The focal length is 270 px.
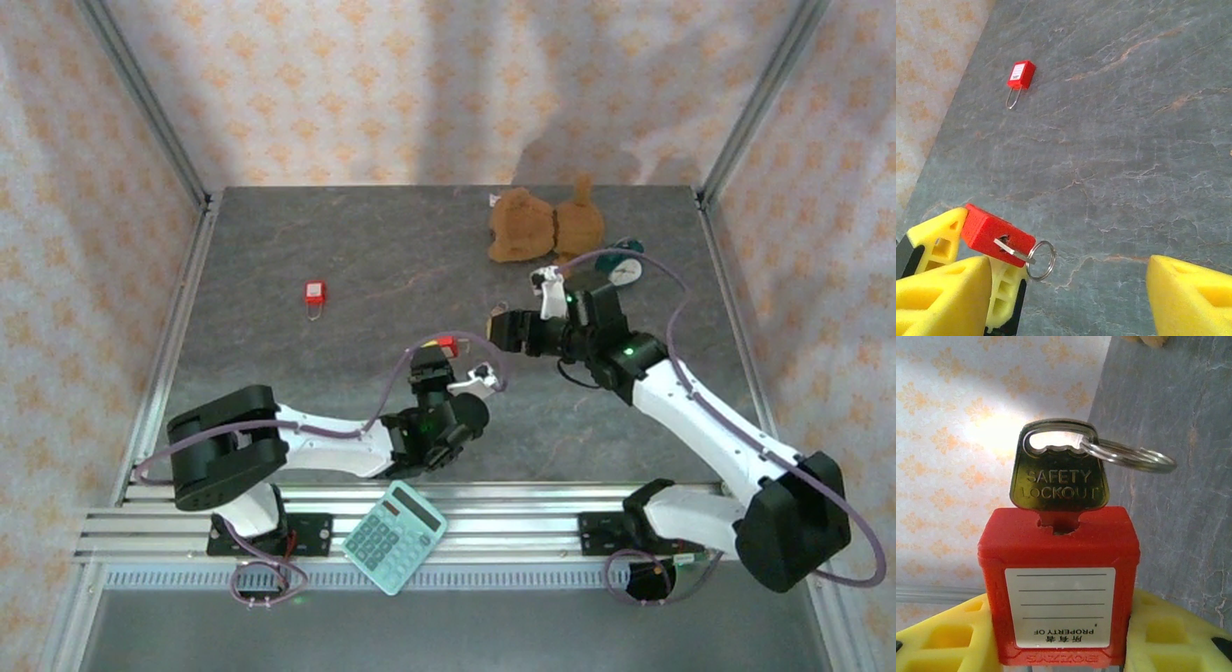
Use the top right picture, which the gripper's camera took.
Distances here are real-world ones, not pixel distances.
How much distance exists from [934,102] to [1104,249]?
0.608m

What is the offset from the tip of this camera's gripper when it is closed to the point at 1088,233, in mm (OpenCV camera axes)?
(27, 40, 219)

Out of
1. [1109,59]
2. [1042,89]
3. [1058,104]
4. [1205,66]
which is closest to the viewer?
[1205,66]

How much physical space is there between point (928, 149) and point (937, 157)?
0.438 ft

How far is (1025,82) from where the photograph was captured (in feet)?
1.534

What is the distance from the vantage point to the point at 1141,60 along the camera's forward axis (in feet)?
1.118

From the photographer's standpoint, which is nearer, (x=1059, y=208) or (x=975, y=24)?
(x=1059, y=208)

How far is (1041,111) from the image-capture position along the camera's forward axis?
43.2 centimetres

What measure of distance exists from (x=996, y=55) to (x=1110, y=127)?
1.225 feet

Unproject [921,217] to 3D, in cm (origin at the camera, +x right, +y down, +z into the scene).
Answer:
(-29.5, 10.2, 56.9)

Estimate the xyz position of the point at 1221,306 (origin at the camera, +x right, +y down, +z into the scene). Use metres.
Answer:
(0.042, 0.037, 0.072)

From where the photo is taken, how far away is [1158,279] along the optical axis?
8.3cm

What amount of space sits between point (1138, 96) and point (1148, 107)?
23 millimetres

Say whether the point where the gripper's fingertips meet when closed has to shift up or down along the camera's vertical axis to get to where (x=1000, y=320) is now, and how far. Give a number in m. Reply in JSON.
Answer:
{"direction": "down", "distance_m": 0.063}

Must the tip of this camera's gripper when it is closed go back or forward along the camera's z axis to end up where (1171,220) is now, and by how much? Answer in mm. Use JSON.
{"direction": "forward", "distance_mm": 167}

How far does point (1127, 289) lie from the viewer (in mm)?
266

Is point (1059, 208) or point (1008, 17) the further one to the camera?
point (1008, 17)

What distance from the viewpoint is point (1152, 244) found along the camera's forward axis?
265 millimetres

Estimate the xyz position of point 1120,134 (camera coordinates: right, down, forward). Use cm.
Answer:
(6.8, -4.1, 32.6)

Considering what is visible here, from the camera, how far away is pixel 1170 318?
0.242 feet

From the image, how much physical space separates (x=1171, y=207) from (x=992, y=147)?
328mm

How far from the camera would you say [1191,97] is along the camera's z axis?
0.932 feet

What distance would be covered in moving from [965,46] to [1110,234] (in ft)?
2.166

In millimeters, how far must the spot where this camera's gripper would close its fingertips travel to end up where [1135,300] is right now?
200

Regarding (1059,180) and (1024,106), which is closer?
(1059,180)

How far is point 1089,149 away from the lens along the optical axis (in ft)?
1.142

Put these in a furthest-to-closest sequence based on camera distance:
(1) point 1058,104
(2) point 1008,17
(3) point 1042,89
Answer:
(2) point 1008,17 → (3) point 1042,89 → (1) point 1058,104
